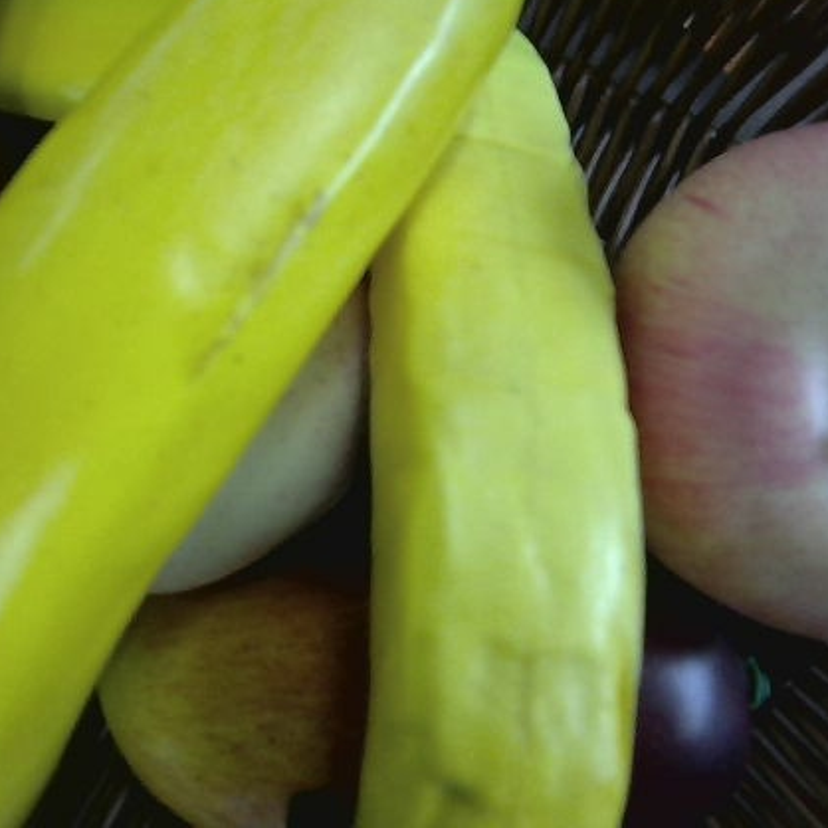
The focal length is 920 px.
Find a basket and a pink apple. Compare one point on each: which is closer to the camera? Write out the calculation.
Basket: at (708, 14), depth ~ 17.8 cm
Pink apple: at (809, 288), depth ~ 12.5 cm
Depths: 12.5 < 17.8
Closer: pink apple
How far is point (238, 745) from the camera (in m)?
0.159
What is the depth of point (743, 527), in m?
0.130
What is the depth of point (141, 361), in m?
0.099
